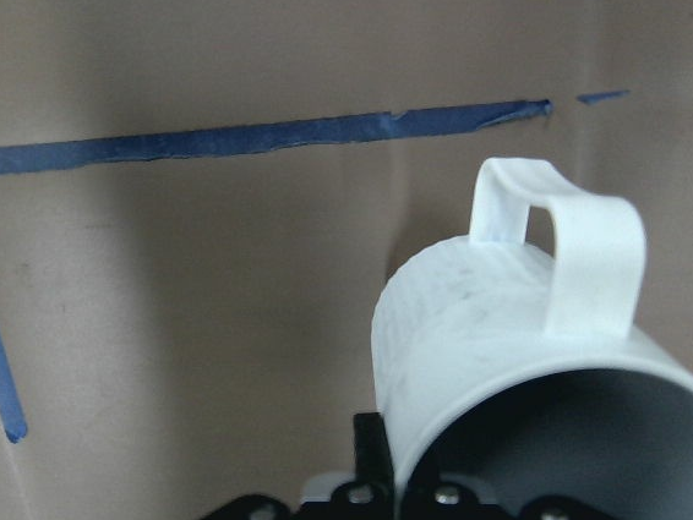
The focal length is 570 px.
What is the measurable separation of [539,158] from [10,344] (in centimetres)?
23.7

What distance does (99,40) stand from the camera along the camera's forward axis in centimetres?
21.1

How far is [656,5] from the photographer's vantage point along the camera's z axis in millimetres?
219

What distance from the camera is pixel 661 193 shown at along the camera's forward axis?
0.793 ft

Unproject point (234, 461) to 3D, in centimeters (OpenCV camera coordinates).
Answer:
(-5.3, 9.6, 26.9)

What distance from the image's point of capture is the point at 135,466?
0.876 feet

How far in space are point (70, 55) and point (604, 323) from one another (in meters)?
0.202

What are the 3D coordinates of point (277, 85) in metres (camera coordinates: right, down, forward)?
(-0.026, -0.067, 0.220)

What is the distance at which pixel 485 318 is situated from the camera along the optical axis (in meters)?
0.150

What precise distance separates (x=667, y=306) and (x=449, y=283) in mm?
139

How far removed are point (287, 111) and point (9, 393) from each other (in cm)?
17.5

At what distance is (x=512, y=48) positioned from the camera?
0.724 feet

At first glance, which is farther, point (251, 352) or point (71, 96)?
point (251, 352)

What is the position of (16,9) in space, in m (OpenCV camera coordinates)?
(-0.119, -0.091, 0.205)

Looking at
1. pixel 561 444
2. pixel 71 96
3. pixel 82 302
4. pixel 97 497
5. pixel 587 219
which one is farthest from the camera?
pixel 97 497

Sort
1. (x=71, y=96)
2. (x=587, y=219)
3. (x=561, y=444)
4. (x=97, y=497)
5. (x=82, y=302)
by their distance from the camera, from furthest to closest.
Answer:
(x=97, y=497) > (x=82, y=302) > (x=71, y=96) > (x=561, y=444) > (x=587, y=219)

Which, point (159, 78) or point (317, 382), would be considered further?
point (317, 382)

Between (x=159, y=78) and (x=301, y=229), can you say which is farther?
(x=301, y=229)

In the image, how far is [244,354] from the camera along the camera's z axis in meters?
0.253

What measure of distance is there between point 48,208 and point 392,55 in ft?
0.488

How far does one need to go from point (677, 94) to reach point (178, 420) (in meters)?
0.253

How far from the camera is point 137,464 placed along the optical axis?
0.267 meters

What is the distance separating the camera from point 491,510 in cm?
10.4
